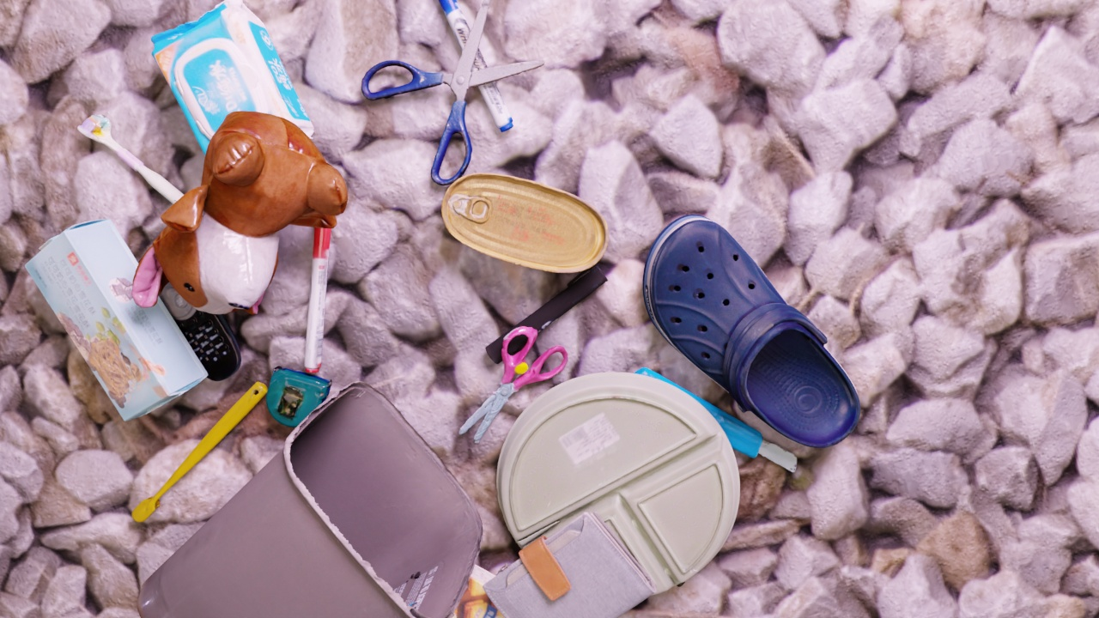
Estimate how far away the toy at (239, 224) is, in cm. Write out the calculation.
Edges: (271, 114), (144, 307)
Real span parallel to the image plane ≈ 19.3 cm
Apparent span = √((271 − 144)² + (307 − 114)²) = 231 px
Focal length ≈ 790 px
Distance = focal length × real span ÷ apparent span = 790 × 19.3 ÷ 231 = 66.0 cm
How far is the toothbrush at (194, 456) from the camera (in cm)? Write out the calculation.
Edges: (264, 384), (133, 520)
Real span parallel to the image plane ≈ 18.5 cm
Apparent span = √((264 − 133)² + (520 − 384)²) = 189 px
Distance = focal length × real span ÷ apparent span = 790 × 18.5 ÷ 189 = 77.3 cm
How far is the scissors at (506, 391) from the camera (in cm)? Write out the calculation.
Edges: (459, 433), (561, 345)
Real span parallel to the image plane ≈ 12.8 cm
Apparent span = √((561 − 459)² + (433 − 345)²) = 135 px
Distance = focal length × real span ÷ apparent span = 790 × 12.8 ÷ 135 = 74.9 cm
